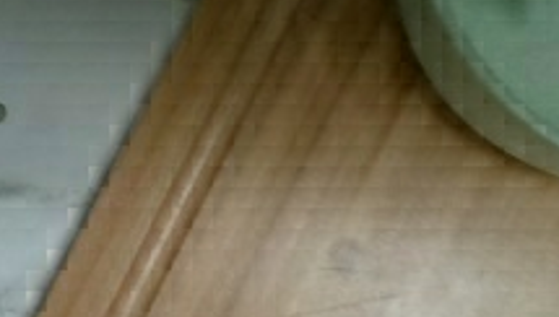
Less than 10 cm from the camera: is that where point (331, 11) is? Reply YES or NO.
NO.
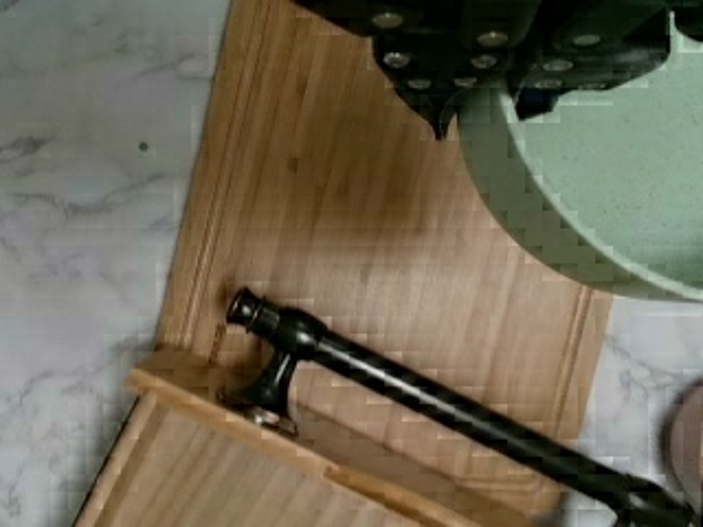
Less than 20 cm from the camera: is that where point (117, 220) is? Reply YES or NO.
NO.
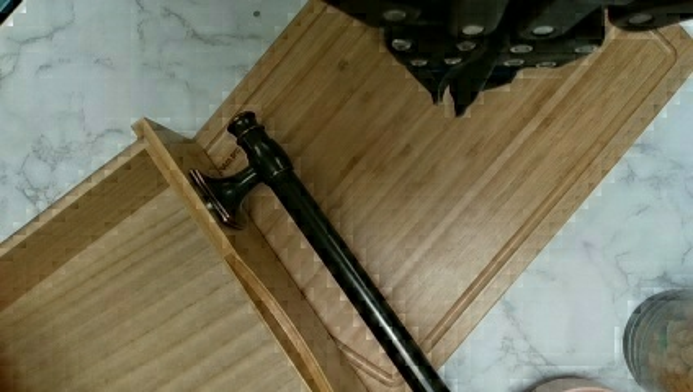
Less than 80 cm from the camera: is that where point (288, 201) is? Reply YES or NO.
YES.
